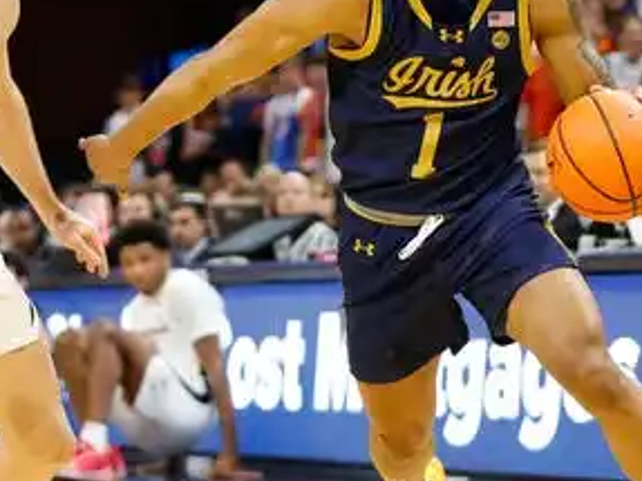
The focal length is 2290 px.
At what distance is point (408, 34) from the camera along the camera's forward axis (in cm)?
562

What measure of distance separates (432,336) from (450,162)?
1.45ft

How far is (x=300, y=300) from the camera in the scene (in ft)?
36.1

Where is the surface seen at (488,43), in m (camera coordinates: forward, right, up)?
(5.62, 0.41, 0.48)

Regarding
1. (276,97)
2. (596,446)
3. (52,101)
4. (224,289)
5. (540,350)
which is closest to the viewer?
(540,350)

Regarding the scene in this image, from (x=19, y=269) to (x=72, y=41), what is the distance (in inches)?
543

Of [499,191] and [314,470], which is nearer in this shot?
[499,191]

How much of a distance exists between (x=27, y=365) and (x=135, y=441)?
18.0 ft

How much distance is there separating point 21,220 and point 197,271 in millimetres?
3327

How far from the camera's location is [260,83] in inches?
776

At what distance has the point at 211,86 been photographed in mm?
5675

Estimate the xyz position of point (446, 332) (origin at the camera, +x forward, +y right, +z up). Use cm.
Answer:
(579, 32, -23)

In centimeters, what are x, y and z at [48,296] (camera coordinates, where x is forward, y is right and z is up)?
(1308, -156, -32)

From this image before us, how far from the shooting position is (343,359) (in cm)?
1064

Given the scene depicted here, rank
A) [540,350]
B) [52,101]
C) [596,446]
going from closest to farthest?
[540,350]
[596,446]
[52,101]

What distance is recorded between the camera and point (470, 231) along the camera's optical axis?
569cm

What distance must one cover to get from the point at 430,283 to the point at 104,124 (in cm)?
2141

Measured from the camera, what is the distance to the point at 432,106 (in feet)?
18.6

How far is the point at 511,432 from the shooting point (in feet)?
32.0

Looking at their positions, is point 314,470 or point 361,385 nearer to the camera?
point 361,385

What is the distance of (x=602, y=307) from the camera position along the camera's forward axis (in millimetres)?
9404

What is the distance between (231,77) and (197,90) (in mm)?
90

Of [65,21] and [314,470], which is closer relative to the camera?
[314,470]
